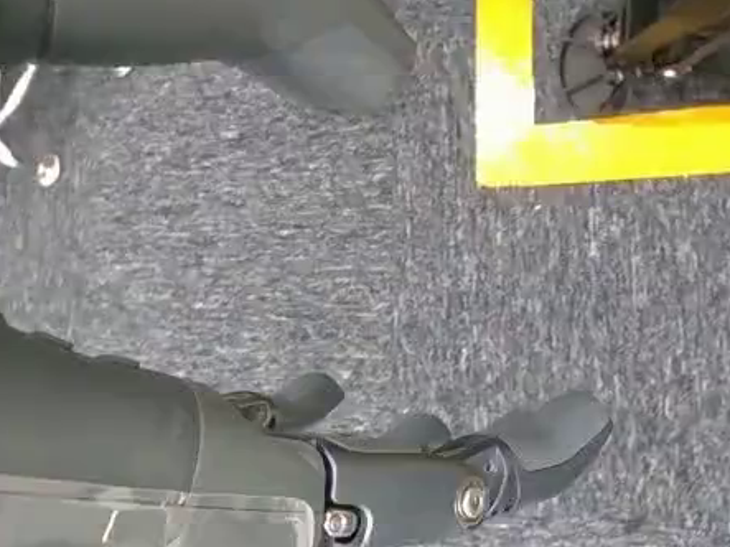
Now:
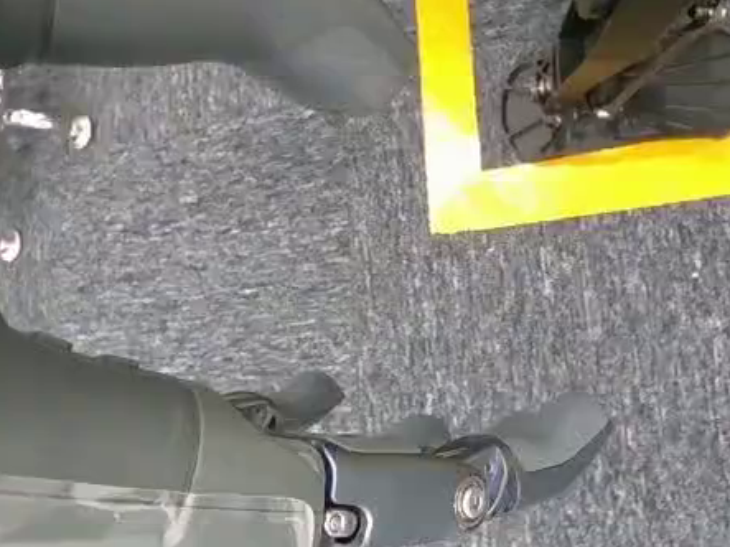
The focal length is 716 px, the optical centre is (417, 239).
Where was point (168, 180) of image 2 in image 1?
[210, 114]
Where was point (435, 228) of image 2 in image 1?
[482, 180]
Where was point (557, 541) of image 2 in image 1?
[584, 503]
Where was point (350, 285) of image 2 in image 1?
[390, 233]
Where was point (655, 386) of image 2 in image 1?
[697, 358]
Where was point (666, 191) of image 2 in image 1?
[728, 159]
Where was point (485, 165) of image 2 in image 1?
[538, 119]
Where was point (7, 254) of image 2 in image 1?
[45, 179]
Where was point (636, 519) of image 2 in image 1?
[667, 488]
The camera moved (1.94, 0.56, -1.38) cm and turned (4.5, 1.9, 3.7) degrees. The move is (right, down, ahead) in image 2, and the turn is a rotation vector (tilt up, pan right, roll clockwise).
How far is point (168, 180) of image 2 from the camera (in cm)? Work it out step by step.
Same point in image 1: (210, 114)
Lens distortion: small
Corrected for the turn = (210, 114) rotated by (-4.5, -1.9, -3.7) degrees = (180, 185)
Shift in x = 180 - 168 = 12 px
Pixels from centre = 180 - 417 = -237 px
Depth = (focal length * move right - pixels from centre * move ahead) / shift = (716 * 1.94 - (-237) * (-1.38)) / 12 = (1389.04 - 327.06) / 12 = 1061.98 / 12 = 88.5 cm
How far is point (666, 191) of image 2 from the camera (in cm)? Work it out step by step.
Same point in image 1: (728, 159)
Lens distortion: small
Corrected for the turn = (728, 159) rotated by (-4.5, -1.9, -3.7) degrees = (694, 198)
Shift in x = 694 - 666 = 28 px
Pixels from centre = 694 - 417 = 277 px
Depth = (focal length * move right - pixels from centre * move ahead) / shift = (716 * 1.94 - 277 * (-1.38)) / 28 = (1389.04 - (-382.26)) / 28 = 1771.3 / 28 = 63.3 cm
